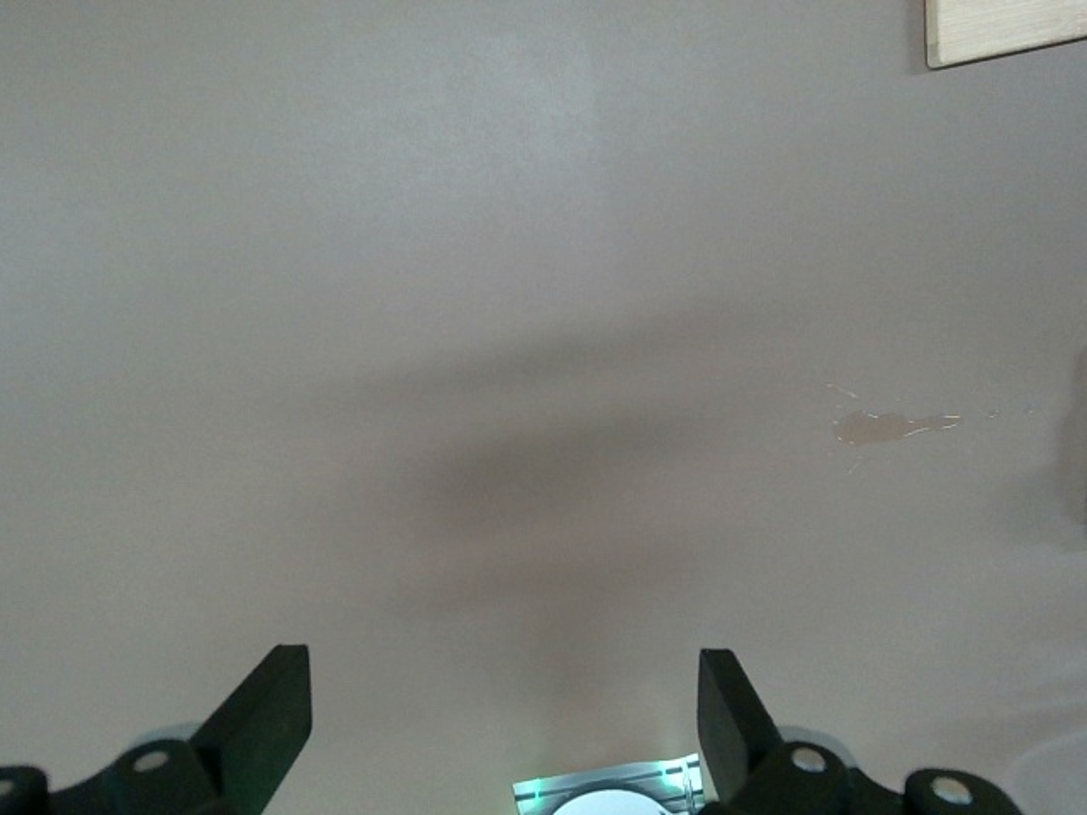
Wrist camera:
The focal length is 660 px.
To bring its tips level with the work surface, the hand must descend 396 mm.
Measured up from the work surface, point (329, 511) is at 0 mm.
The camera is 534 mm above the work surface.
